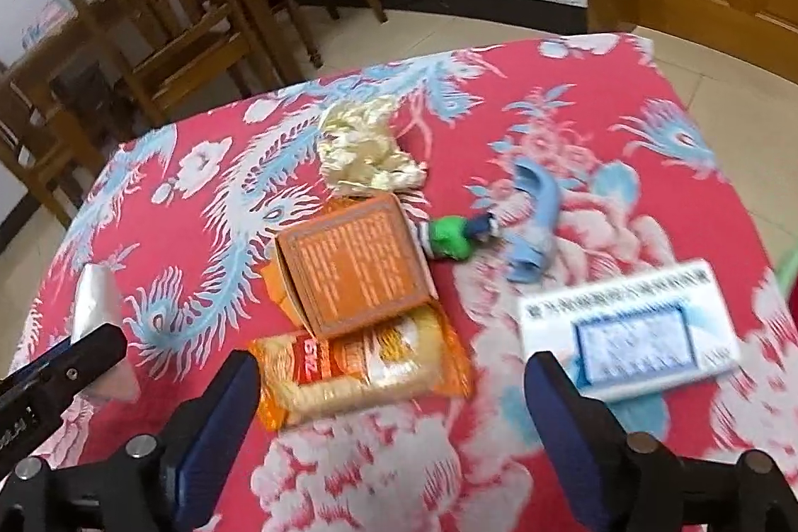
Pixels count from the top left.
<question>20 millimetres wide hole, the orange box pass or not</question>
<answer>no</answer>
<question>Where along the depth axis is the orange box, counting from the camera?</question>
<answer>approximately 161 millimetres</answer>
<question>Tell me the distance from the camera to the noodle packet.</question>
<answer>approximately 170 millimetres</answer>
